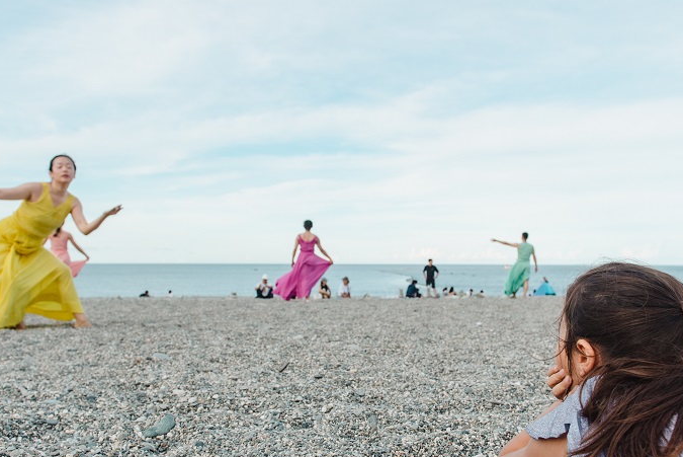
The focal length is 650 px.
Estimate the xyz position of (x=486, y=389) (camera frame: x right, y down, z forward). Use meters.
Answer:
(1.13, 1.25, 4.97)

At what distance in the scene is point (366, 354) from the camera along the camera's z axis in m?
6.65

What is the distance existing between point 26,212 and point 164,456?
599 cm

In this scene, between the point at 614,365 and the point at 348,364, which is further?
the point at 348,364

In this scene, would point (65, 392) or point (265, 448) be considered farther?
point (65, 392)

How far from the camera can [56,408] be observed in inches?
176

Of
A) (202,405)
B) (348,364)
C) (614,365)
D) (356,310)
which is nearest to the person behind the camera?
(614,365)

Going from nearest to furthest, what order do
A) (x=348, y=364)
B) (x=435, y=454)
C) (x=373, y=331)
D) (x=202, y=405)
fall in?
(x=435, y=454) < (x=202, y=405) < (x=348, y=364) < (x=373, y=331)

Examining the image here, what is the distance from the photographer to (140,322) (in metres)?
9.90

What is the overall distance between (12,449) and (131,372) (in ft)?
6.64

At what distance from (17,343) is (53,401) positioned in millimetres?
3156

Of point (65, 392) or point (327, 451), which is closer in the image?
point (327, 451)

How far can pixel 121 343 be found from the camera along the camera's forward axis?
7483mm

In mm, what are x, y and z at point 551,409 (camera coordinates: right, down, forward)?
(864, 745, 2610)

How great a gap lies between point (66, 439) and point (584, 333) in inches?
119

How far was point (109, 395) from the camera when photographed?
16.0 feet

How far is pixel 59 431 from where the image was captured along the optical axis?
402 cm

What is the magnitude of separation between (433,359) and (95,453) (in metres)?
3.61

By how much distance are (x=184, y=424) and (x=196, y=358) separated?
7.35 feet

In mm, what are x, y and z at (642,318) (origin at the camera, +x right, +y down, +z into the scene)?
(1068, 321, 2256)

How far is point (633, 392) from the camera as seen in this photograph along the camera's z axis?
6.99 ft

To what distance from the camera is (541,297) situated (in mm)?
18448

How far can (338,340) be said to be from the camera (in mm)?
7589
